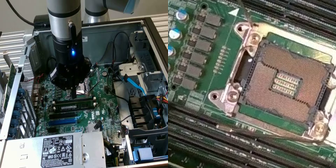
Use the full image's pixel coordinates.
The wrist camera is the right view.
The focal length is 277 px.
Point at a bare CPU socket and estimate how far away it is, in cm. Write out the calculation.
Pixel: (285, 81)
Edges: (250, 70), (322, 96)
Size in the image = √((322 − 250)² + (96 − 70)²) = 77 px
True size ≈ 5.8 cm
Distance from the camera = focal length × true size / size in the image = 277 × 5.8 / 77 = 20.9 cm
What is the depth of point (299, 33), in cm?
21.4
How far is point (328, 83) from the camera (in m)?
0.211
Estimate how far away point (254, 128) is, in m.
0.214
